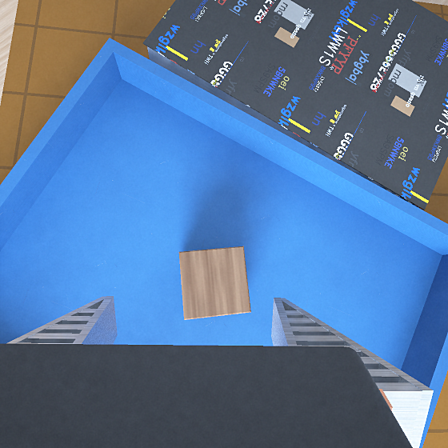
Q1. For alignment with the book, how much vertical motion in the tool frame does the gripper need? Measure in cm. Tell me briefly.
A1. Go 9.6 cm up.

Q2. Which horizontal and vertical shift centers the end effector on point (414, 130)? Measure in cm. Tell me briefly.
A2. 14.3 cm to the right and 6.1 cm up, roughly.

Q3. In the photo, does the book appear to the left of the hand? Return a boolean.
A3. False

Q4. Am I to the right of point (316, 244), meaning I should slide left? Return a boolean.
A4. False

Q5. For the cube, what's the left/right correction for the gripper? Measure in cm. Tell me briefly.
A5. Maybe 0.5 cm to the right.

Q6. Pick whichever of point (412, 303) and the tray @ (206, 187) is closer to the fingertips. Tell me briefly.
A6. Should be the tray.

